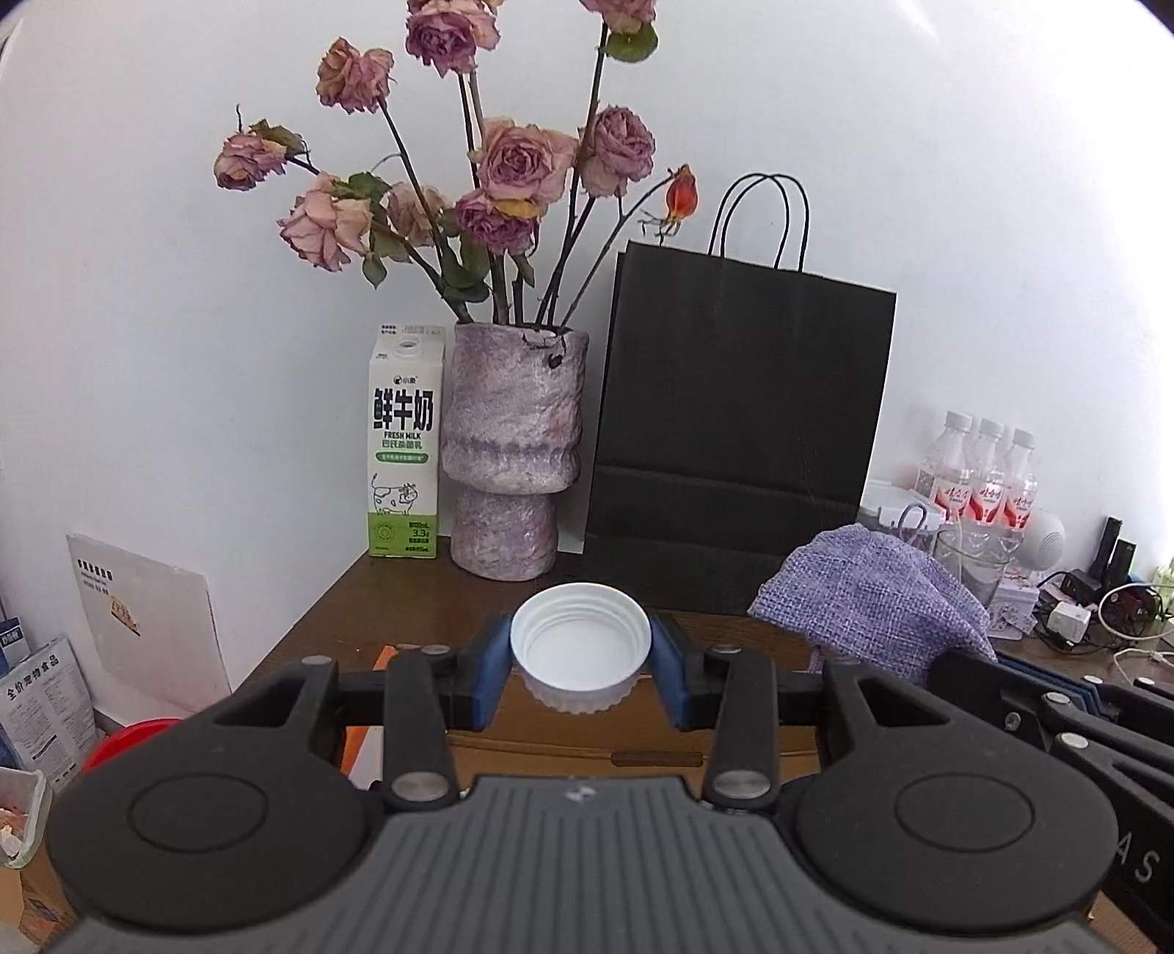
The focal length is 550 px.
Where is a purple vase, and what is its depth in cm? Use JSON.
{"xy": [511, 428], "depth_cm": 46.5}
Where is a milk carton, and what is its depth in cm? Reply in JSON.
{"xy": [409, 352], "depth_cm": 48.6}
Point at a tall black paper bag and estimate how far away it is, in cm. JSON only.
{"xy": [743, 382], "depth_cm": 46.1}
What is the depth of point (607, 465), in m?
0.484
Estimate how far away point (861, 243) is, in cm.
50.2
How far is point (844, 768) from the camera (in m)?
0.058
